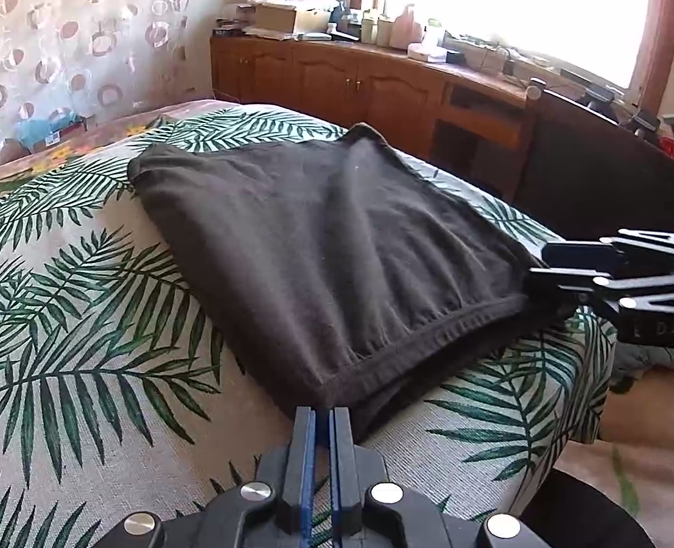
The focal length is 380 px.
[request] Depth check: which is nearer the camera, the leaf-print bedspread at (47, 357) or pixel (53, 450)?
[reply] pixel (53, 450)
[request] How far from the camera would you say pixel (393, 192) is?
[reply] ~26.6 cm
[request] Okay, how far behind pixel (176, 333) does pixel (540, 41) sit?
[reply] ~103.6 cm
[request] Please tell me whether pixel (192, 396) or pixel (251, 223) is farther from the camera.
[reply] pixel (251, 223)
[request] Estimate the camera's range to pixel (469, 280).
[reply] ~20.1 cm
